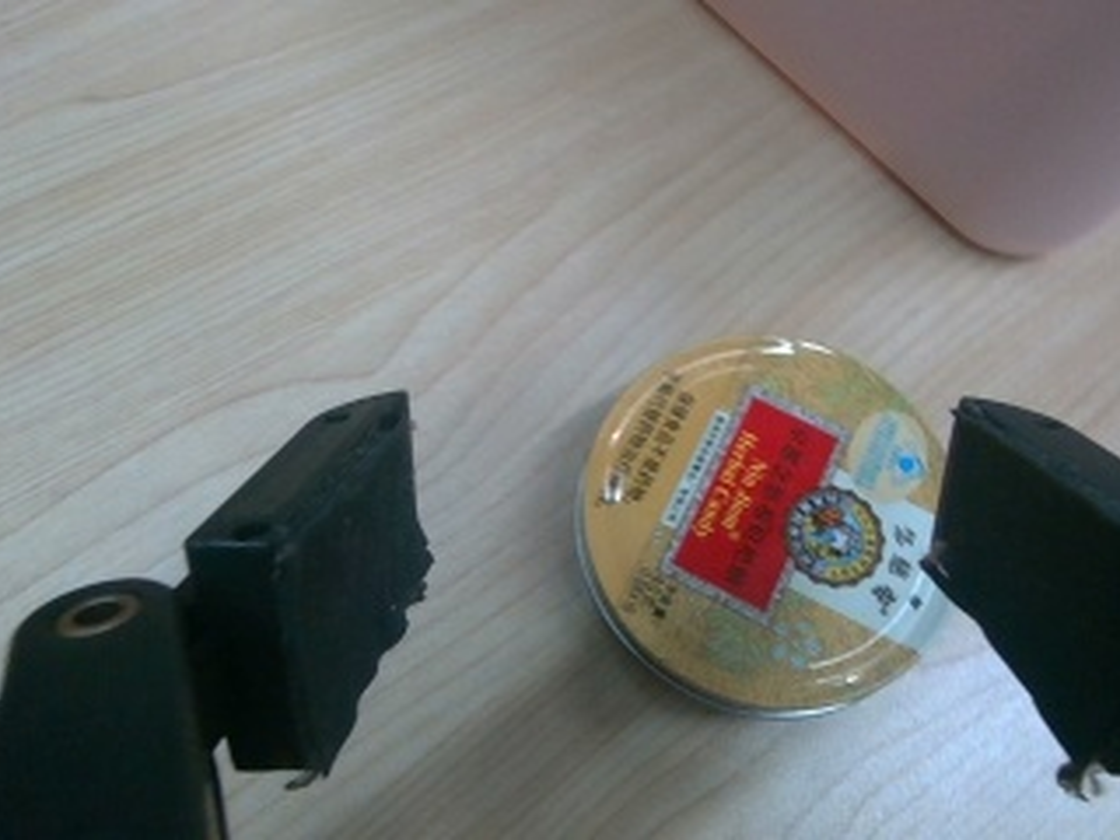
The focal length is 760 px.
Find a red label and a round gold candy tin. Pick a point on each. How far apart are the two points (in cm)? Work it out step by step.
Red label: at (782, 446), depth ~ 14.3 cm
Round gold candy tin: at (761, 498), depth ~ 13.9 cm
Gap in the image plane ~ 1.1 cm
Depth gap = 14.3 - 13.9 = 0.4 cm
Total distance = sqrt(gap in the image plane**2 + depth gap**2) = sqrt(1.1**2 + 0.4**2) = 1.2 cm
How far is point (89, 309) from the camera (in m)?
0.175
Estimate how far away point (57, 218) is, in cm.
18.4
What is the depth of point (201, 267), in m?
0.180
